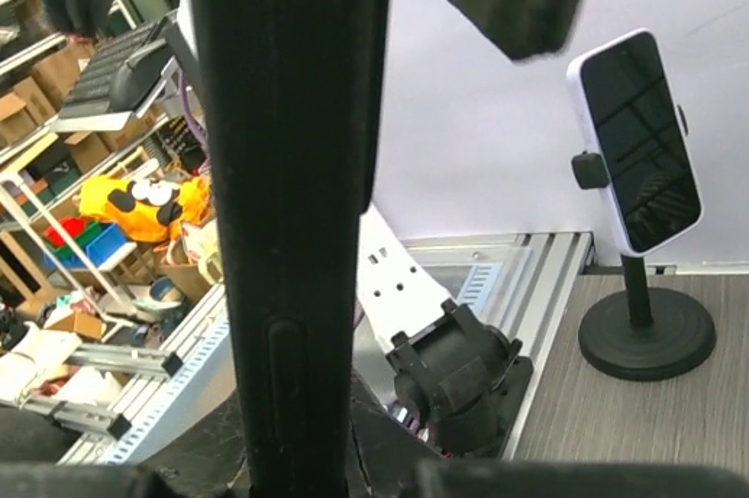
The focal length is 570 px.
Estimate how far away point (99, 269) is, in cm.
264.8
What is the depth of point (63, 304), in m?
2.939
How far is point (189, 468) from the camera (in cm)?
7.6
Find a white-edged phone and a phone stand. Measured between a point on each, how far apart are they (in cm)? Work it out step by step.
White-edged phone: pixel (629, 116), depth ≈ 39.0 cm
Phone stand: pixel (642, 333), depth ≈ 51.3 cm
Difference in the image plane ≈ 17.7 cm
Depth difference = 51.3 - 39.0 = 12.3 cm
Distance = √(difference in the image plane² + depth difference²) = √(17.7² + 12.3²) = 21.6 cm
